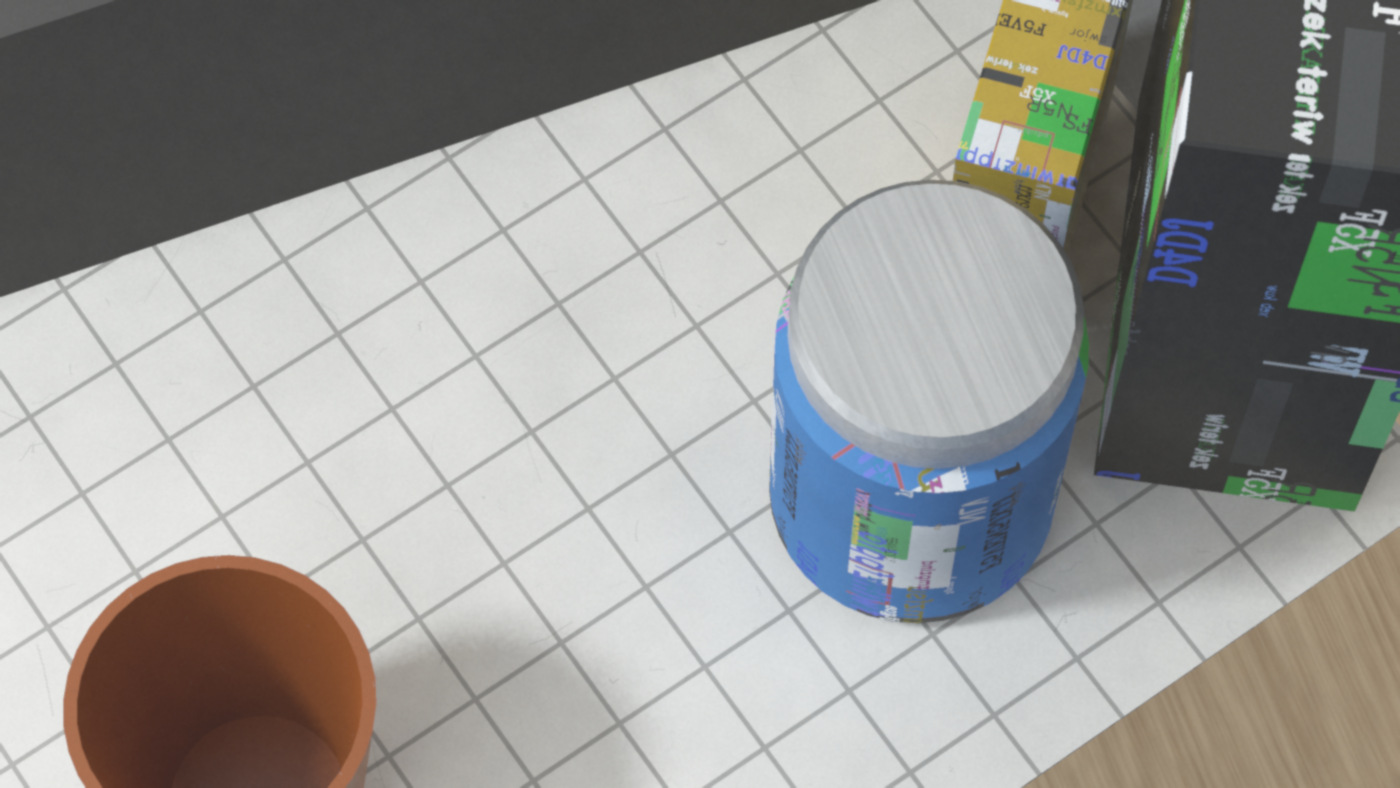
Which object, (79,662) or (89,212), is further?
(89,212)

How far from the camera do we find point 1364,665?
64.81 inches

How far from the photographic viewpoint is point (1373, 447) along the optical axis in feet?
2.803

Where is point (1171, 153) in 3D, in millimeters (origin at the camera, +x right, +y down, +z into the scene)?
(96, -49, 754)

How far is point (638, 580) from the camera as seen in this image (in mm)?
886

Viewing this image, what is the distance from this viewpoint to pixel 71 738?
79.1 cm

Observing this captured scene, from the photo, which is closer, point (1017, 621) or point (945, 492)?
point (945, 492)

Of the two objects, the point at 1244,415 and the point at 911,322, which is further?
the point at 1244,415

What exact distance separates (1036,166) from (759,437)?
0.108 m

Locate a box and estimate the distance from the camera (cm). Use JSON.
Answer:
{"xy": [1044, 105], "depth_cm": 84.2}

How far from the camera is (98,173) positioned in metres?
0.878

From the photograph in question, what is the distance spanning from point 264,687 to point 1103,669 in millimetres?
197

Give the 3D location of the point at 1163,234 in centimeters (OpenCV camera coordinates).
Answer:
(9.6, -3.3, 76.9)

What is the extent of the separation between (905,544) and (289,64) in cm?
18.3

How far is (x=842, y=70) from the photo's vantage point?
939 millimetres

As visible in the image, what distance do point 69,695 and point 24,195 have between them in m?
0.139

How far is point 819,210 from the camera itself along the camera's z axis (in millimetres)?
924

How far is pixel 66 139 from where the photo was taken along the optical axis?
0.858m
